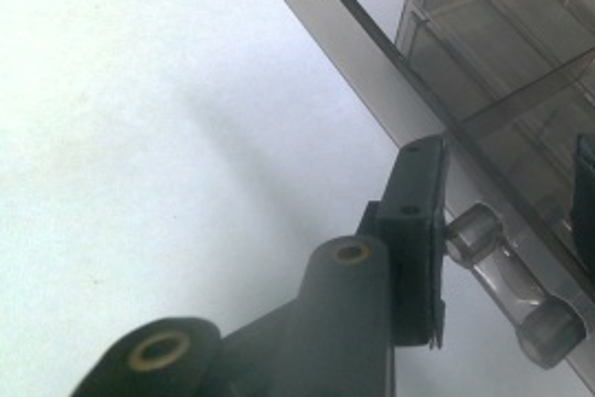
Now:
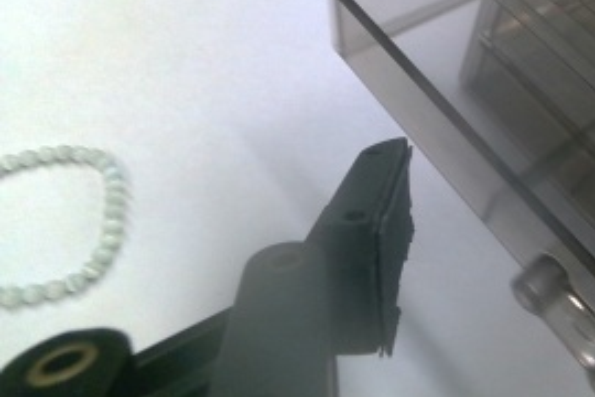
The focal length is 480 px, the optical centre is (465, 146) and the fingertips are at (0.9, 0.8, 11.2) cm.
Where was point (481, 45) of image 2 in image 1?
[414, 14]
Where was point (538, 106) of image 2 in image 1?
[478, 82]
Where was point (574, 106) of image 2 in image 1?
[514, 86]
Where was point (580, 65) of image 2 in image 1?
[525, 42]
